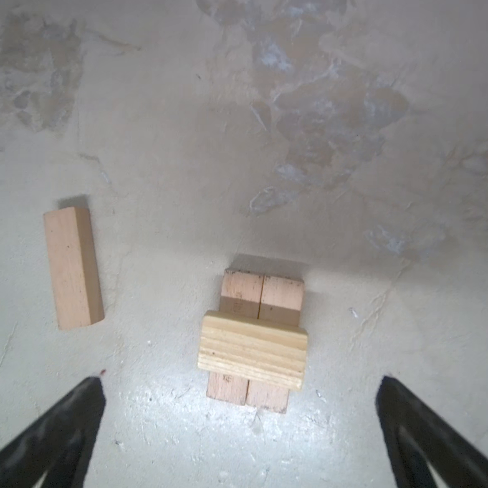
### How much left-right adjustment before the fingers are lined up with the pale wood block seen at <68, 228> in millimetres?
Left: 113 millimeters.

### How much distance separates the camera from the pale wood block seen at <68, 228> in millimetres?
189 millimeters.

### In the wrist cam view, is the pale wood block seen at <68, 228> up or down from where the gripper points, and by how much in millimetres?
Up: 8 millimeters.

